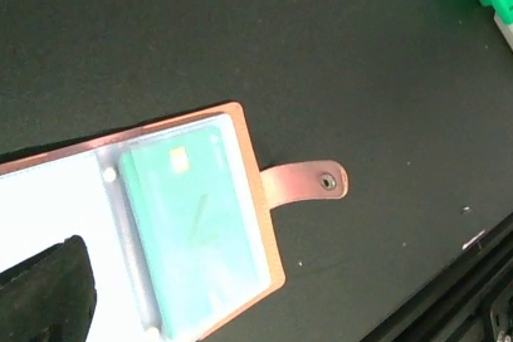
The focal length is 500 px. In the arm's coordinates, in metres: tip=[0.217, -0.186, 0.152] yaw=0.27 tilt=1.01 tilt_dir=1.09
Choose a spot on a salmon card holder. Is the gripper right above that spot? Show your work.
Salmon card holder: at (169, 200)
Where the gripper would land: (52, 238)
Gap right in the picture ≈ 0.045 m
Gap up in the picture ≈ 0.016 m
Picture right, in the arm's axes = (cos(yaw), sin(yaw)) = (cos(0.27), sin(0.27)) = (0.964, 0.267)
Picture up, in the arm's axes = (-sin(yaw), cos(yaw)) = (-0.267, 0.964)
Move = gap right × picture right + gap up × picture up = 0.045 × (0.964, 0.267) + 0.016 × (-0.267, 0.964) = (0.039, 0.027) m
Target = tip + move = (0.217, -0.186) + (0.039, 0.027) = (0.256, -0.159) m
Distance to move = √(0.039² + 0.027²) = 0.047 m
Lined up (within 0.02 m)? 0.047 ≥ 0.02, so no
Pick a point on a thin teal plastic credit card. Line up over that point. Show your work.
Thin teal plastic credit card: at (182, 175)
Where the gripper would land: (52, 238)
Gap right in the picture ≈ 0.050 m
Gap up in the picture ≈ 0.028 m
Picture right, in the arm's axes = (cos(yaw), sin(yaw)) = (cos(0.27), sin(0.27)) = (0.964, 0.267)
Picture up, in the arm's axes = (-sin(yaw), cos(yaw)) = (-0.267, 0.964)
Move = gap right × picture right + gap up × picture up = 0.050 × (0.964, 0.267) + 0.028 × (-0.267, 0.964) = (0.041, 0.040) m
Target = tip + move = (0.217, -0.186) + (0.041, 0.040) = (0.258, -0.146) m
Distance to move = √(0.041² + 0.040²) = 0.057 m
Lined up before moving (within 0.02 m)? 0.057 ≥ 0.02, so no
